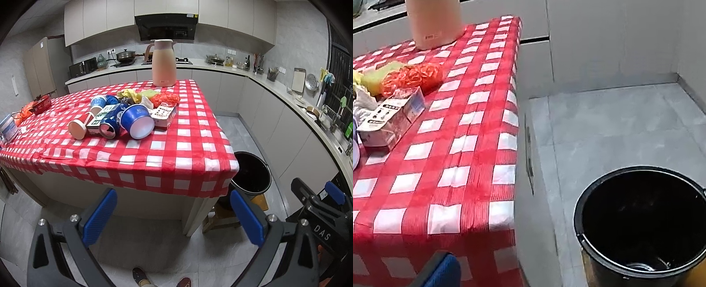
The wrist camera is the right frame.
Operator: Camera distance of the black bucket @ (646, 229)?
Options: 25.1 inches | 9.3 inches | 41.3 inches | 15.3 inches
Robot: 25.1 inches
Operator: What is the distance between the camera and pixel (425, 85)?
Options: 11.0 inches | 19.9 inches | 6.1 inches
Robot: 19.9 inches
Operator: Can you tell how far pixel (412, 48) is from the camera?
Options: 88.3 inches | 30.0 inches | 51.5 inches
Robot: 30.0 inches
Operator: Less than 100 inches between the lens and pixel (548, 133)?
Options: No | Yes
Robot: Yes
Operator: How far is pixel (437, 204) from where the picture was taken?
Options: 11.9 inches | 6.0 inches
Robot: 11.9 inches
